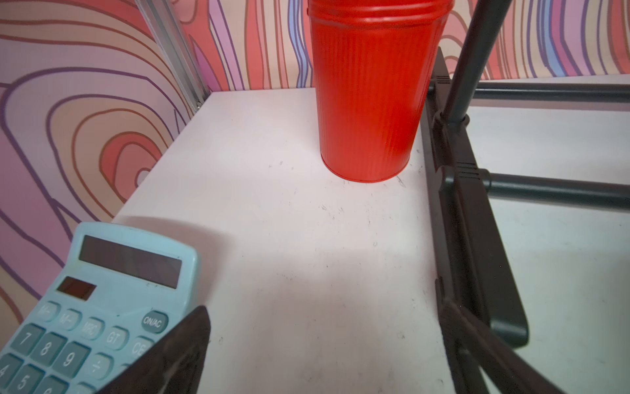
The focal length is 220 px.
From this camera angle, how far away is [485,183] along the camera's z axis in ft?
0.585

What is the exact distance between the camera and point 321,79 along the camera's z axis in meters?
0.189

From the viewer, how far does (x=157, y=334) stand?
140 millimetres

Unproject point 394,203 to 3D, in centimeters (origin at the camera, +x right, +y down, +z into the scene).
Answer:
(7.6, 0.9, 21.5)

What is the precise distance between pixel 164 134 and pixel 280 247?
0.319 meters

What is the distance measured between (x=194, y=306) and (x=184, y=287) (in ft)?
0.050

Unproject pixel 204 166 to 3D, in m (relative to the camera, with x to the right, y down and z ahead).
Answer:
(-0.141, -0.032, 0.278)

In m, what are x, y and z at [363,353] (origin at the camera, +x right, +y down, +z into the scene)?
(0.031, 0.098, 0.144)

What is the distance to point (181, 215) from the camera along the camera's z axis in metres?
0.231

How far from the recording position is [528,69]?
37.0 cm

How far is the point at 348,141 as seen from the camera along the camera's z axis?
8.17 inches

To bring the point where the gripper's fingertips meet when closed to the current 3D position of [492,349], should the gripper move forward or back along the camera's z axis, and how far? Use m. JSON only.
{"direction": "back", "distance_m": 0.027}

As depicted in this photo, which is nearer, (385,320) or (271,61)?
(385,320)

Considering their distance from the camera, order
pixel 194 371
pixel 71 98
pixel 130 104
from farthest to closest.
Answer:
pixel 130 104, pixel 71 98, pixel 194 371

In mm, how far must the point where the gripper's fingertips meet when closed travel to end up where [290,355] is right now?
74

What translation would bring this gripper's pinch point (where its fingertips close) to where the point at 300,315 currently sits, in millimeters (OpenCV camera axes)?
(-12, 33, 66)

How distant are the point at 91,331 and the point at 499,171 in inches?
14.38

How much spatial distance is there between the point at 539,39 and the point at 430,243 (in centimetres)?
39.8

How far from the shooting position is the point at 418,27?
0.140 m

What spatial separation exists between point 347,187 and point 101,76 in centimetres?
33.6

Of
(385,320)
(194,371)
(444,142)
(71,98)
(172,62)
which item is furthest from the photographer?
(172,62)

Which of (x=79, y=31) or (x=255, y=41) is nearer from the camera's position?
(x=79, y=31)

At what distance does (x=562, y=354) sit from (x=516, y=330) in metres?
0.056

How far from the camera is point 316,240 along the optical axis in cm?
19.8

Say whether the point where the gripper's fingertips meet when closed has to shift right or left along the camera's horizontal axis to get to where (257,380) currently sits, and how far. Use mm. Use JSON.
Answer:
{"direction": "left", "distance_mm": 38}

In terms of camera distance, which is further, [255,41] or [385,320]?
[255,41]

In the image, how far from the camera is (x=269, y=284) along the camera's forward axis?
7.00 inches
